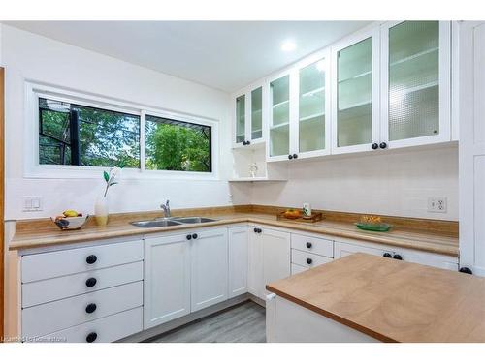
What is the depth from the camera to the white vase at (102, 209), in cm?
201.6
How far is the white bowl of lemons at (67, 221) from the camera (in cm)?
176.4
